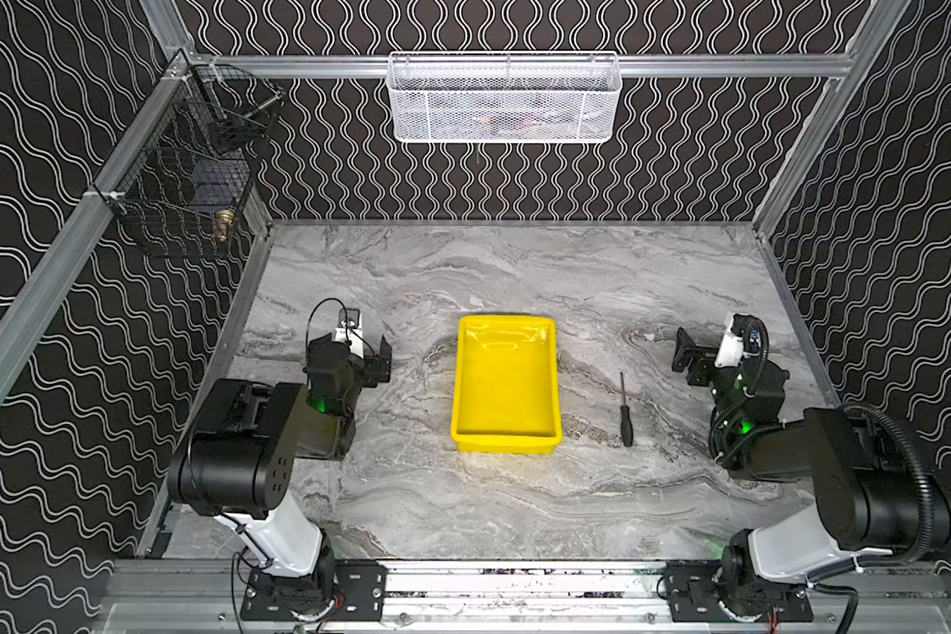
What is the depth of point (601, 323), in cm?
106.2
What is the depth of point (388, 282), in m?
1.122
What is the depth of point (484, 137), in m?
0.934
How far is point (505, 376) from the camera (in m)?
1.006
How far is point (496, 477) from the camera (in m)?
0.869
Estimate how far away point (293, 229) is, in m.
1.229
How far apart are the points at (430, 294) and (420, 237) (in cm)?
17.2
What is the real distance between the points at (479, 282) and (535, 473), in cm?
41.5
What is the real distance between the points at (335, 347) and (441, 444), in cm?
26.4
